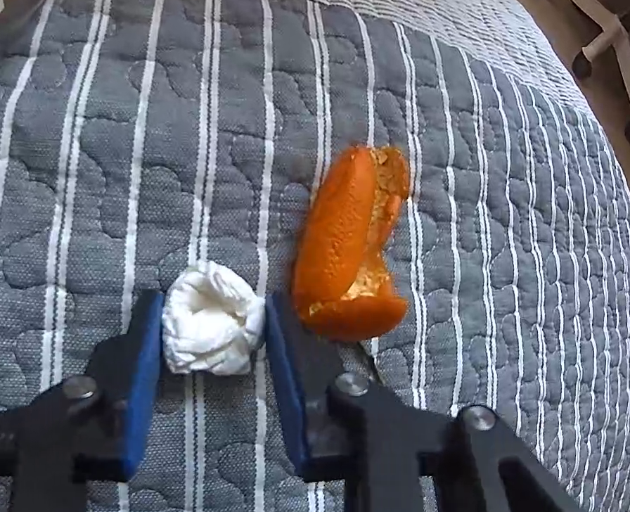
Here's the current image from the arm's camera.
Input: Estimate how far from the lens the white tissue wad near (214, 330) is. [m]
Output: 0.118
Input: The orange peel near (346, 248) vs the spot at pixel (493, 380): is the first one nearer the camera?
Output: Yes
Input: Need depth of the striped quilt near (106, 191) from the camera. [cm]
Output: 11.7
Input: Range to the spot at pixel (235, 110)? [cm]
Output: 13.8
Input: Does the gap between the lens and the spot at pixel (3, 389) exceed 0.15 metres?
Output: No
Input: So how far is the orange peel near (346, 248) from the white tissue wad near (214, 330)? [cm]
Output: 4.6
